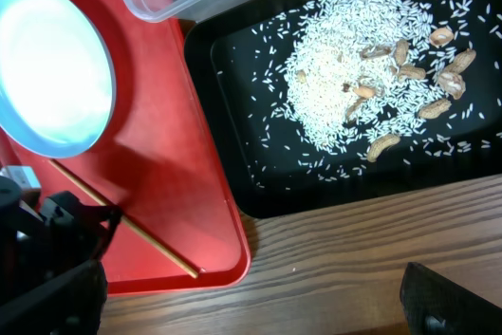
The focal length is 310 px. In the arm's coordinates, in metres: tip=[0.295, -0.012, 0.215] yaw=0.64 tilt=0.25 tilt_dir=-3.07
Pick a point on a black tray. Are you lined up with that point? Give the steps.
Black tray: pixel (221, 45)
Where the gripper would land: (303, 136)
Gap right in the picture ≈ -0.082 m
Gap up in the picture ≈ 0.085 m
Picture right, in the arm's axes = (cos(yaw), sin(yaw)) = (cos(0.64), sin(0.64)) = (0.802, 0.597)
Picture up, in the arm's axes = (-sin(yaw), cos(yaw)) = (-0.597, 0.802)
Move = gap right · picture right + gap up · picture up = -0.082 · (0.802, 0.597) + 0.085 · (-0.597, 0.802) = (-0.117, 0.019) m
Target = tip + move = (0.295, -0.012) + (-0.117, 0.019) = (0.178, 0.007) m
Distance to move = √((-0.117)² + 0.019²) = 0.119 m
Lined up (within 0.02 m)? 0.119 ≥ 0.02, so no
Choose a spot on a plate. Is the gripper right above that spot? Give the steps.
Plate: pixel (42, 65)
Where the gripper would land: (303, 136)
Gap right in the picture ≈ -0.297 m
Gap up in the picture ≈ 0.067 m
Picture right, in the arm's axes = (cos(yaw), sin(yaw)) = (cos(0.64), sin(0.64)) = (0.802, 0.597)
Picture up, in the arm's axes = (-sin(yaw), cos(yaw)) = (-0.597, 0.802)
Move = gap right · picture right + gap up · picture up = -0.297 · (0.802, 0.597) + 0.067 · (-0.597, 0.802) = (-0.278, -0.124) m
Target = tip + move = (0.295, -0.012) + (-0.278, -0.124) = (0.017, -0.136) m
Distance to move = √((-0.278)² + (-0.124)²) = 0.304 m
Lined up (within 0.02 m)? 0.304 ≥ 0.02, so no
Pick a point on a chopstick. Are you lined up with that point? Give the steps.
Chopstick: pixel (88, 191)
Where the gripper would land: (303, 136)
Gap right in the picture ≈ -0.267 m
Gap up in the picture ≈ -0.087 m
Picture right, in the arm's axes = (cos(yaw), sin(yaw)) = (cos(0.64), sin(0.64)) = (0.802, 0.597)
Picture up, in the arm's axes = (-sin(yaw), cos(yaw)) = (-0.597, 0.802)
Move = gap right · picture right + gap up · picture up = -0.267 · (0.802, 0.597) + (-0.087) · (-0.597, 0.802) = (-0.162, -0.229) m
Target = tip + move = (0.295, -0.012) + (-0.162, -0.229) = (0.133, -0.241) m
Distance to move = √((-0.162)² + (-0.229)²) = 0.281 m
Lined up (within 0.02 m)? 0.281 ≥ 0.02, so no
